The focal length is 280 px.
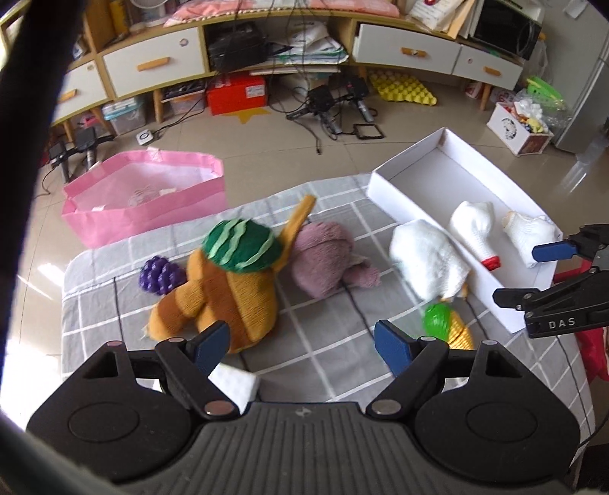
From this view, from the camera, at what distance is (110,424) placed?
4.3 cm

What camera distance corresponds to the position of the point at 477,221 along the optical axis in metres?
0.311

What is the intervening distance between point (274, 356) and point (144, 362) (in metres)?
0.203

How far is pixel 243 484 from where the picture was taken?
0.036 meters

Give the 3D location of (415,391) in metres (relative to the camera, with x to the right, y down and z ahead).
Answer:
(0.028, 0.036, 0.065)

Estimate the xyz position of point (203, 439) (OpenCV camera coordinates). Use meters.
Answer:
(-0.021, 0.038, 0.047)

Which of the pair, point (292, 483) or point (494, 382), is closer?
point (292, 483)

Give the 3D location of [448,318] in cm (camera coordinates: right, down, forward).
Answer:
(15.0, 6.7, 27.0)

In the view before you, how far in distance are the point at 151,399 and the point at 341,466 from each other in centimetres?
4.8

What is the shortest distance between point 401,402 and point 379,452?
19 mm

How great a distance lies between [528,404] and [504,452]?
0.020 meters

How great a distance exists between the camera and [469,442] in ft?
0.137

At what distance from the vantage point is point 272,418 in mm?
55

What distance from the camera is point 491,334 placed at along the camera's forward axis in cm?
28.5

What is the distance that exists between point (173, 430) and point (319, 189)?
35.1 cm

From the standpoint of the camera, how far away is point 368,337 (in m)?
0.284

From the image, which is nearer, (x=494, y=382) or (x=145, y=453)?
(x=145, y=453)

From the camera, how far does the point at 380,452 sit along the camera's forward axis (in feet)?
0.145

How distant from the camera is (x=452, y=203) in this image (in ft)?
1.247

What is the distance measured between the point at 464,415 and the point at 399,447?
19 mm
